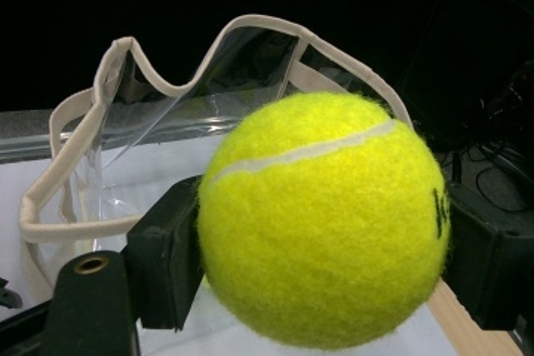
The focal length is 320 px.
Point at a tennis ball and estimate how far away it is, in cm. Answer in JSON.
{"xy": [325, 226], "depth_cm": 6.4}
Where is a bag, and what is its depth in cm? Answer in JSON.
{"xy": [131, 168], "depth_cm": 41.6}
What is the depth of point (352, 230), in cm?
6.4
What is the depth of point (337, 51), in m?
0.294
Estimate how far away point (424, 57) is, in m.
1.284
